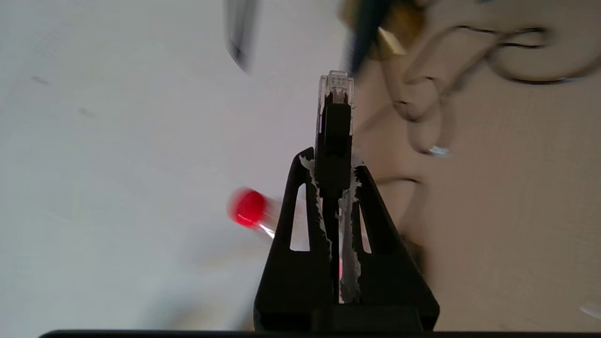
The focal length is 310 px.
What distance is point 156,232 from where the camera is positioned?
15.46 inches

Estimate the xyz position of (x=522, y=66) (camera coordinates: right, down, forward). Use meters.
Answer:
(0.268, -0.129, 0.369)

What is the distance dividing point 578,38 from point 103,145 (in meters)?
0.554

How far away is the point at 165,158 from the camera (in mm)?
391

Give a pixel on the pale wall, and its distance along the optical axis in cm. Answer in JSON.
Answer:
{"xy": [118, 117], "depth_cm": 35.3}

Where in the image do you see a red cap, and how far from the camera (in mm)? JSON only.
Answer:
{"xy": [246, 213], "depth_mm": 257}

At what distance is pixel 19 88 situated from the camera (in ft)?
0.982

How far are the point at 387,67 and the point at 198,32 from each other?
1.045 feet

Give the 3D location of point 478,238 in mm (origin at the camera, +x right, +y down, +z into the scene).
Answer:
(183, 69, 317)

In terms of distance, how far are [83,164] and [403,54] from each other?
19.62 inches

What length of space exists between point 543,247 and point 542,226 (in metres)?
0.021

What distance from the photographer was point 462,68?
0.427 m

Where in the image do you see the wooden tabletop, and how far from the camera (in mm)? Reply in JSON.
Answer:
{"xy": [517, 211], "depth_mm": 304}

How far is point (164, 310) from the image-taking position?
408mm

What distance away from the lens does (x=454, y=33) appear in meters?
0.467

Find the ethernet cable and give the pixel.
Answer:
(334,141)

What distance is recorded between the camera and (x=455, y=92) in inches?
16.44

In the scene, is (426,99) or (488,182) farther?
(426,99)

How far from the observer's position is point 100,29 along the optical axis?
335 mm

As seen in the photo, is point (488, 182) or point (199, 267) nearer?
point (488, 182)

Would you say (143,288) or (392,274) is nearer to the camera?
(392,274)
